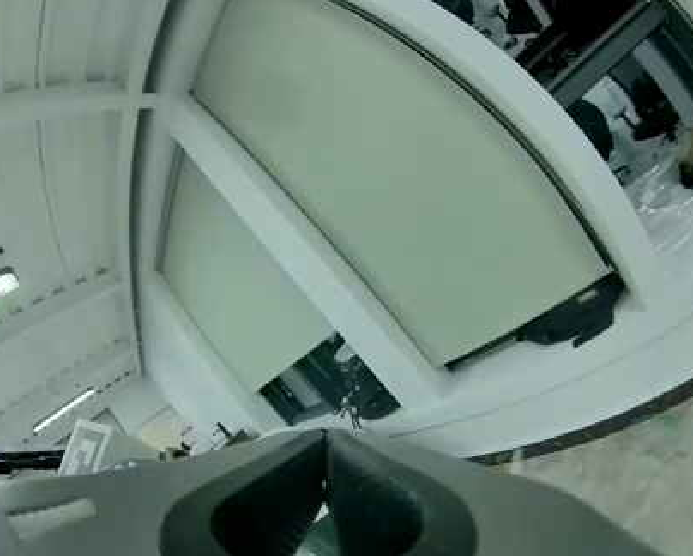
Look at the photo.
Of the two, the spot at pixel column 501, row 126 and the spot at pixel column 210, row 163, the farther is the spot at pixel column 210, row 163.
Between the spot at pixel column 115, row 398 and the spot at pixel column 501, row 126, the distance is 5873 mm.
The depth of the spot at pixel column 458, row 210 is 767 mm.
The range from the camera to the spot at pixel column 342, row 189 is 941 mm.
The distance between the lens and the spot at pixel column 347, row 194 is 938 mm.
